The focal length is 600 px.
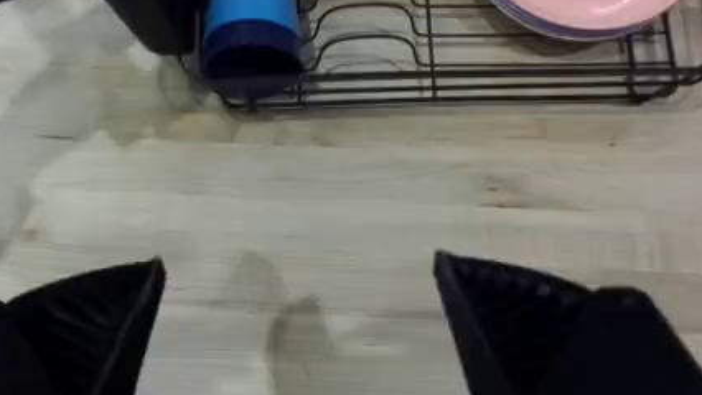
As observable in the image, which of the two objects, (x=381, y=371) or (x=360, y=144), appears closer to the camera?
(x=381, y=371)

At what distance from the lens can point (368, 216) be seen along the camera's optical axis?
1.598 ft

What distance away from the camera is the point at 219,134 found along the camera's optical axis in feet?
1.64

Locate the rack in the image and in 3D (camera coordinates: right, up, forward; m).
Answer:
(449, 40), at (0.082, 0.134, 0.528)

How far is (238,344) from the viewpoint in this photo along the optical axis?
17.99 inches

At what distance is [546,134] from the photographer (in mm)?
511

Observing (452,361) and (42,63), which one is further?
(42,63)

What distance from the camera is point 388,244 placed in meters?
0.48

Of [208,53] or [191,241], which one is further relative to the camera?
[191,241]

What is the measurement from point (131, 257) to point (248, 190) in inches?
4.27

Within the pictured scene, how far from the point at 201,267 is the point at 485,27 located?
313 mm

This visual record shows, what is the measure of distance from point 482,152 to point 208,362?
27.6 cm

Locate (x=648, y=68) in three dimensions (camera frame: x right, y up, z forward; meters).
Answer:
(0.243, 0.106, 0.525)

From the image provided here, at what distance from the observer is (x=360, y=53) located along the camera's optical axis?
20.53 inches

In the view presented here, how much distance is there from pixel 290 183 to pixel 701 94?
0.34 meters

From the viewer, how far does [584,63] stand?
528 millimetres

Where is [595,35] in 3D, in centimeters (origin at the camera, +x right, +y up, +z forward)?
(18.1, 12.1, 47.3)

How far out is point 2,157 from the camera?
0.48 m
